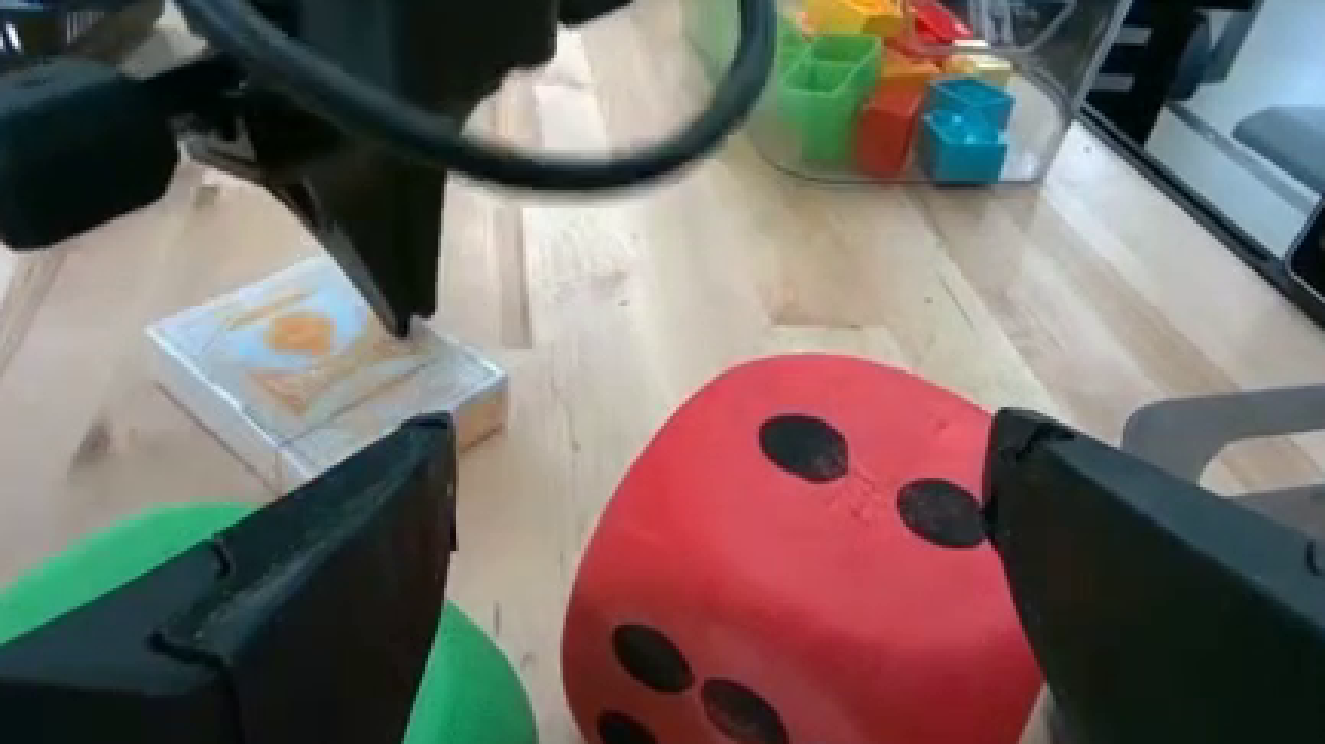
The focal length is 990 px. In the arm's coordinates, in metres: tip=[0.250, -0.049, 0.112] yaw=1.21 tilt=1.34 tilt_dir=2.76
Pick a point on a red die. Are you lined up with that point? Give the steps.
Red die: pixel (803, 672)
Where the gripper would land if lowered vertically: below the picture
Offset right in the picture ≈ 0.022 m
Offset up in the picture ≈ 0.016 m
Picture right, in the arm's axes = (cos(yaw), sin(yaw)) = (cos(1.21), sin(1.21)) = (0.353, 0.936)
Picture up, in the arm's axes = (-sin(yaw), cos(yaw)) = (-0.936, 0.353)
Move = offset right * picture right + offset up * picture up = 0.022 * (0.353, 0.936) + 0.016 * (-0.936, 0.353) = (-0.007, 0.026) m
Goal = tip + move = (0.250, -0.049) + (-0.007, 0.026) = (0.243, -0.023) m
Length of the move = sqrt((-0.007)^2 + 0.026^2) = 0.027 m
Lined up (within 0.02 m)? 0.027 >= 0.02, so no
